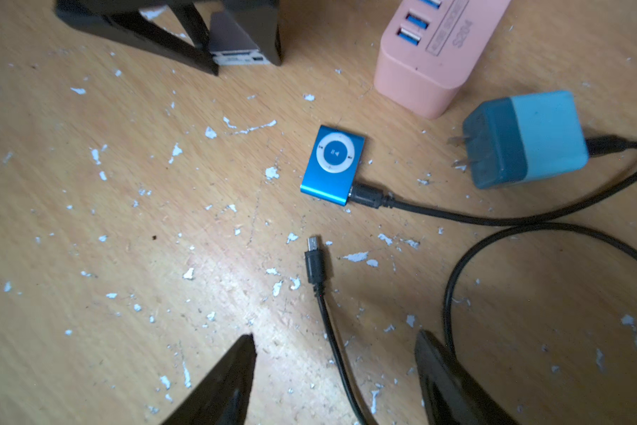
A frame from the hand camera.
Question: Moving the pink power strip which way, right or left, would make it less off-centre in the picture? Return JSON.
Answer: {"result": "left"}

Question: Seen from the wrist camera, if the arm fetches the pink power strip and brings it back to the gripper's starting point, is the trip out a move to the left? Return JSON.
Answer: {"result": "no"}

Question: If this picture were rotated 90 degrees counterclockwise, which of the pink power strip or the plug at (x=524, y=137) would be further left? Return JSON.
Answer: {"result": "the pink power strip"}

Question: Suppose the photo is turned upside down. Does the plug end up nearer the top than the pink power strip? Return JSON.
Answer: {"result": "yes"}

